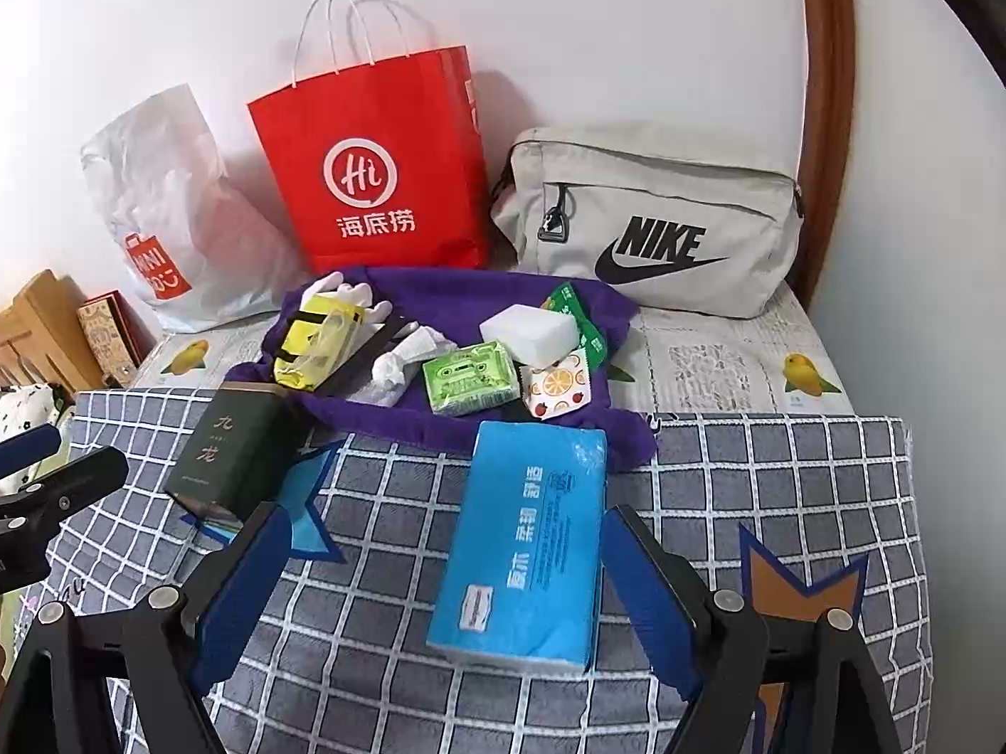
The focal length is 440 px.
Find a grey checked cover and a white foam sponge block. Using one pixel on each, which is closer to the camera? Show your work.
Grey checked cover: at (348, 726), depth ≈ 21.8 cm
White foam sponge block: at (537, 338), depth ≈ 36.6 cm
Comparison: 21.8 < 36.6
Closer to the camera: grey checked cover
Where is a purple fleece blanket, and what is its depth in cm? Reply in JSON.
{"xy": [454, 302], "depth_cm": 48.3}
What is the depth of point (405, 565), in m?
0.30
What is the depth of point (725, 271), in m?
0.38
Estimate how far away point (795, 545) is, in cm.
23.7
